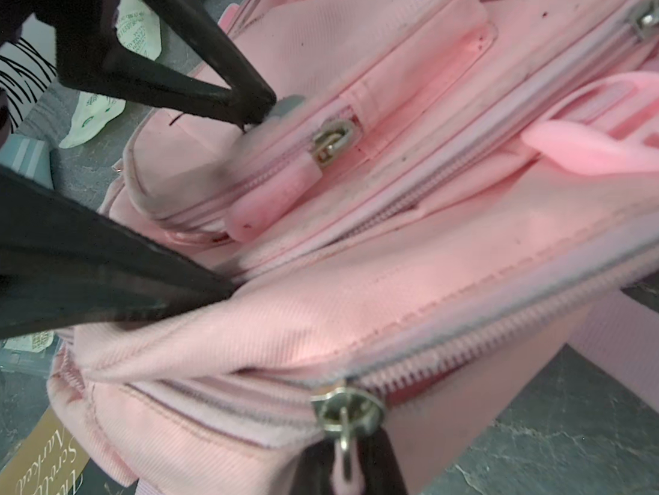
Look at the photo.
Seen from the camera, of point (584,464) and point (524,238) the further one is point (584,464).
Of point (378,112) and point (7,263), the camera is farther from point (378,112).
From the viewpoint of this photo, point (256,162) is 4.5 inches away.
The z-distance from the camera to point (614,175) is 3.2 inches.
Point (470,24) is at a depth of 4.8 inches.
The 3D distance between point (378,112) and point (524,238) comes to 2.3 inches.
